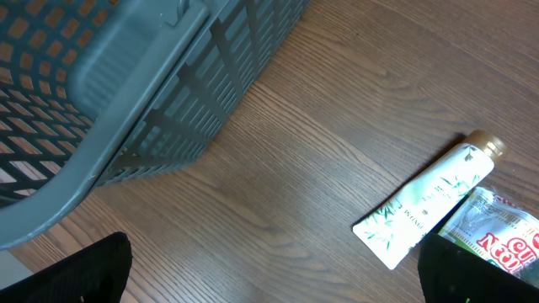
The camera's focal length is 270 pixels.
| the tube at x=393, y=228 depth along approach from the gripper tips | 208 mm. |
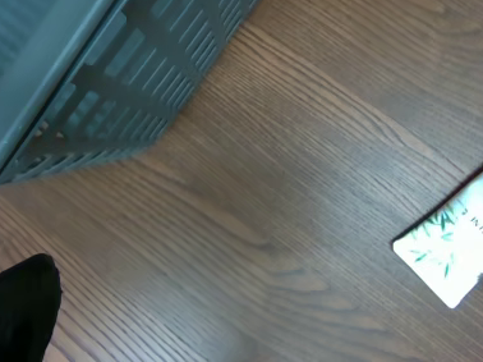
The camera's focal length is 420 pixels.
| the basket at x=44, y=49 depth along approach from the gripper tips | 66 mm. |
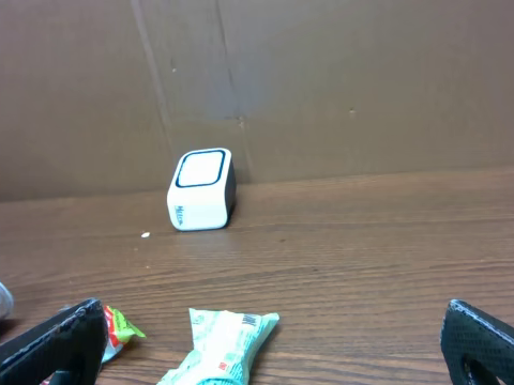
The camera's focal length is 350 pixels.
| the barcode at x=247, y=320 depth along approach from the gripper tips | 154 mm. |
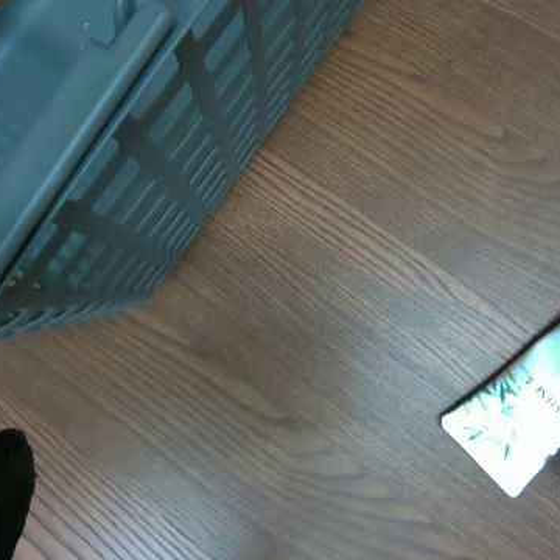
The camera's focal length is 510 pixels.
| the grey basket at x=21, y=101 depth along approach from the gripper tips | 352 mm. |
